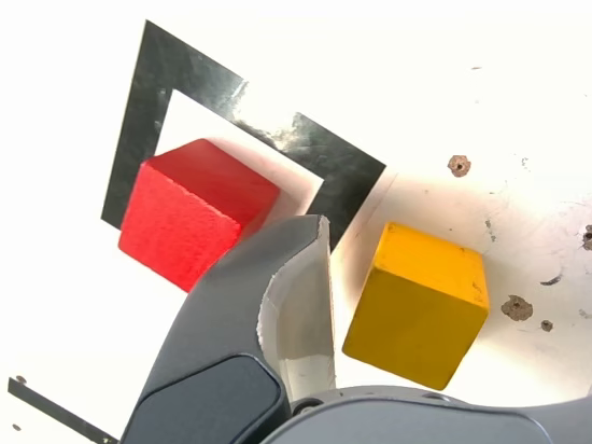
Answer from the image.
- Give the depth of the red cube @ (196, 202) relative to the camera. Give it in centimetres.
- Somewhere near 14.1 centimetres.
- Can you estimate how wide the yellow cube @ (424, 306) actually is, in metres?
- About 0.039 metres, judging by the image.
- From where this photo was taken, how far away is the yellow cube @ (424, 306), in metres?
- Around 0.136 metres.
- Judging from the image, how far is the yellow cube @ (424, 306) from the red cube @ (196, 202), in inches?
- It's about 3.3 inches.
